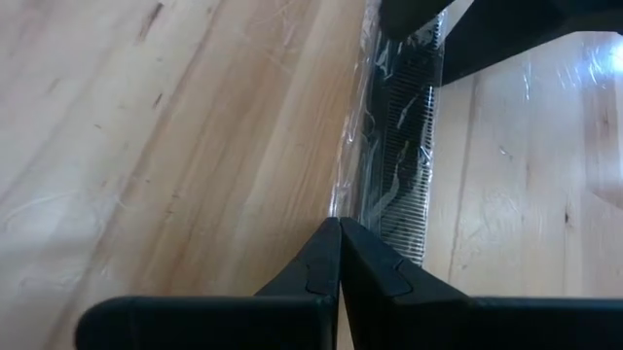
(1) Give me the range from the camera to point (472, 78).
Solution: 135 millimetres.
(2) What distance separates point (418, 150) from the camera?
Solution: 113 millimetres.
(3) Say the depth of point (394, 45).
Solution: 121 millimetres.
(4) Please identify which of point (406, 180) and point (250, 273) is nearest the camera.
Solution: Point (250, 273).
(5) If you measured straight from point (406, 180) to point (472, 78) with a ruler, what would you get?
Solution: 62 millimetres.
(6) Please report the distance between the lens and point (81, 262).
Solution: 73 millimetres.
(7) Distance of point (253, 90) from the lens?
Solution: 95 millimetres.
(8) If you measured straight from point (418, 150) to point (250, 273) with a ruler, what would you get?
Solution: 71 millimetres.
